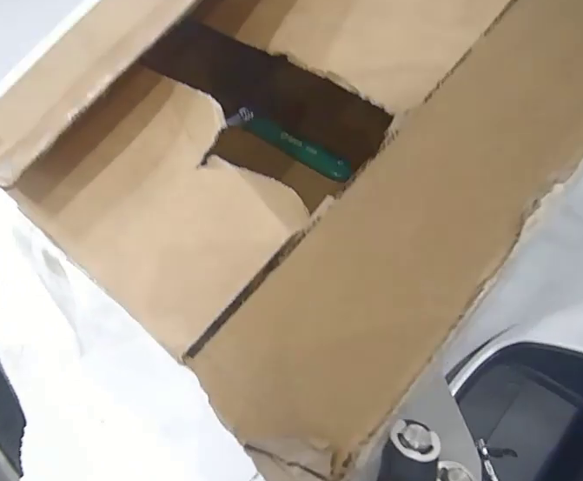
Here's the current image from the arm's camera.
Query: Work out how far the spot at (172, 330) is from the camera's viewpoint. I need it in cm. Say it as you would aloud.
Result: eighteen centimetres
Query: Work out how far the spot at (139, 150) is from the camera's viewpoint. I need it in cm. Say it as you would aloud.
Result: twenty-three centimetres
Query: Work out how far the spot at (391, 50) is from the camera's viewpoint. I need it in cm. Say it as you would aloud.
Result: twenty-eight centimetres
